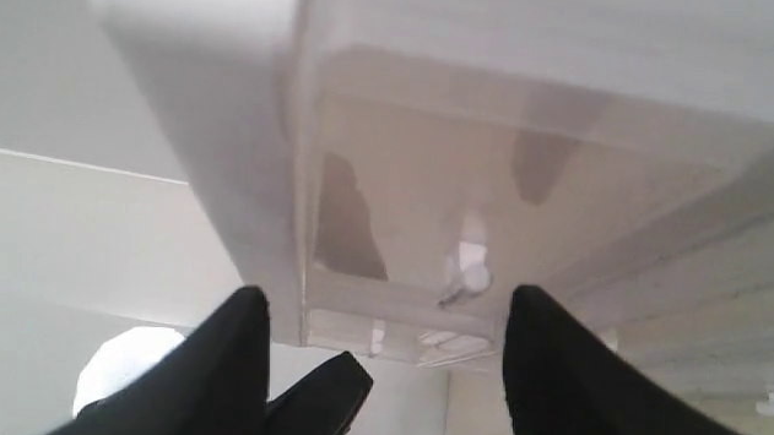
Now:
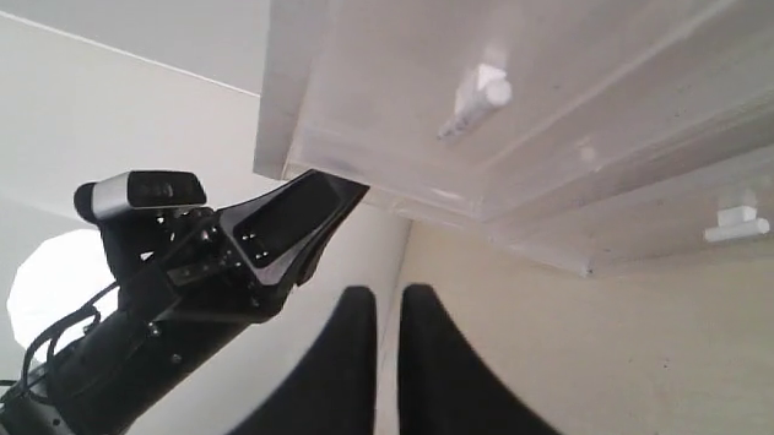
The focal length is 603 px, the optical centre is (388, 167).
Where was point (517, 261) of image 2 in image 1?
hidden
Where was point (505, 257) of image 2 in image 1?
hidden
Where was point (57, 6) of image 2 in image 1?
[86, 146]
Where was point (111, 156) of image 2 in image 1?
[149, 282]
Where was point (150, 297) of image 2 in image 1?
out of view
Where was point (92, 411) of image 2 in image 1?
out of view
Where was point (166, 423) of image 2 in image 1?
out of view
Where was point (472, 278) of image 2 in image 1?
hidden
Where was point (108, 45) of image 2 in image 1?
[138, 173]
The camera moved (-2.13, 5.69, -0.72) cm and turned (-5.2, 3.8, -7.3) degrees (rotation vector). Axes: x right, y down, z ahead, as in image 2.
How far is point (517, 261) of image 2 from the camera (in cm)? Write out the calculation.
Match in image 1: hidden, so can't triangulate
Depth by eye ≈ 53.0 cm
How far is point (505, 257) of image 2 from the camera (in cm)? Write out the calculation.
Match in image 1: hidden, so can't triangulate
Depth by eye ≈ 55.6 cm
